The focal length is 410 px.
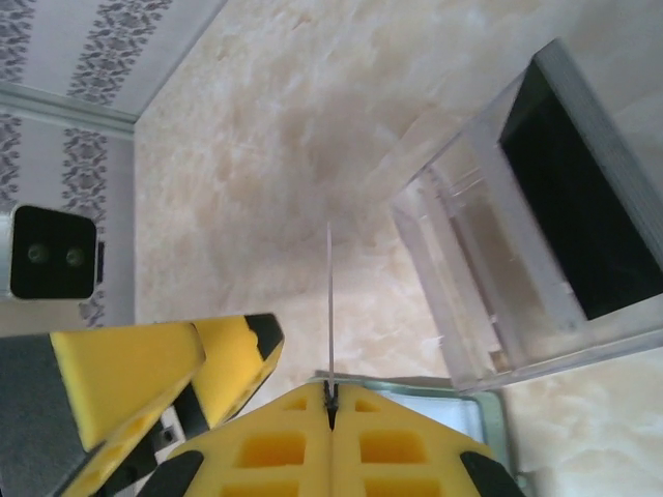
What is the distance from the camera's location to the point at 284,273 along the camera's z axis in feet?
1.20

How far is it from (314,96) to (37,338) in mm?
286

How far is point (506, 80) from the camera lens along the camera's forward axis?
218 mm

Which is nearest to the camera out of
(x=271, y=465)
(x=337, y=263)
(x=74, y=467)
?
(x=271, y=465)

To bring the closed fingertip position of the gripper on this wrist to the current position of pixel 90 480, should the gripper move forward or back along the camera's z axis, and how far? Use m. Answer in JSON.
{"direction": "forward", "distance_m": 0.033}

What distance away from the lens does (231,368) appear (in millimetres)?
194

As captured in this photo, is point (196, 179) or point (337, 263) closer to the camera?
point (337, 263)

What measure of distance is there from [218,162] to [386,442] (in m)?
0.46

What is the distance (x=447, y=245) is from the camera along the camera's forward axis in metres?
0.24

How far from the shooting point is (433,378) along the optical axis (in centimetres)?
24.4

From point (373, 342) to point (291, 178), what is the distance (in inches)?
6.51

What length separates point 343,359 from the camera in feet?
1.00

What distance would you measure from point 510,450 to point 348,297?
14.2cm

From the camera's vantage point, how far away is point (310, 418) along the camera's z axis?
74 mm

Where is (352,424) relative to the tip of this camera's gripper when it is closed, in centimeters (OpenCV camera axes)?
(0.3, -0.5, -2.2)

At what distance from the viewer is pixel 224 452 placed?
0.06 metres

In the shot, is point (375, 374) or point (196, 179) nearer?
point (375, 374)

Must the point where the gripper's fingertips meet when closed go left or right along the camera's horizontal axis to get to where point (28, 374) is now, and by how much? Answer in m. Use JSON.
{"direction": "left", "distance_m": 0.087}

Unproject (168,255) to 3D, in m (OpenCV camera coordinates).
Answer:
(-0.237, 0.003, 0.591)

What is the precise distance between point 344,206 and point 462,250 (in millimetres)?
106

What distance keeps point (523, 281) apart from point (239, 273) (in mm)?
295

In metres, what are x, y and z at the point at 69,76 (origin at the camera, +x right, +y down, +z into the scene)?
(-0.426, -0.288, 0.656)

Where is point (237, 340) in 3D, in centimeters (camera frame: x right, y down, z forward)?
(-4.5, 4.1, 19.3)

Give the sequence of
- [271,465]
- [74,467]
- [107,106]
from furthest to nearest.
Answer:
[107,106] → [74,467] → [271,465]

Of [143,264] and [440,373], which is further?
[143,264]

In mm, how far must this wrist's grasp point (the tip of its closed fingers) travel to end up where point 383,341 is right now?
187

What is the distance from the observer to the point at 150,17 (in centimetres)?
54.0
